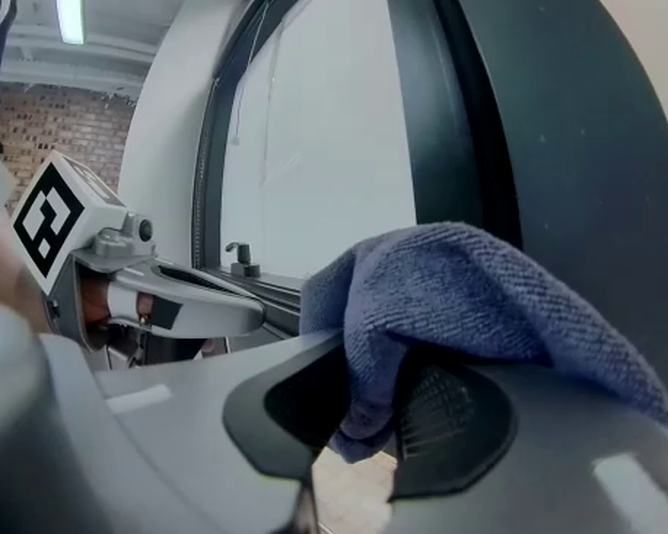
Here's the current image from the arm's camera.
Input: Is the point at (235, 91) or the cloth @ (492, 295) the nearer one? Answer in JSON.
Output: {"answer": "cloth @ (492, 295)"}
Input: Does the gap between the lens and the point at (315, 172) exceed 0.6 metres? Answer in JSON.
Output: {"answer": false}
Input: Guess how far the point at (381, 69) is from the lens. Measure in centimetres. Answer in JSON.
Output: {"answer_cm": 19.4}
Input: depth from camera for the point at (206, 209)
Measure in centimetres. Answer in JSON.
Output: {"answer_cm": 72.5}
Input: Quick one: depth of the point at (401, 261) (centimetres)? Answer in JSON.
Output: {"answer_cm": 7.9}
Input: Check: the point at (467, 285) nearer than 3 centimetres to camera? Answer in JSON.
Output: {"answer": false}
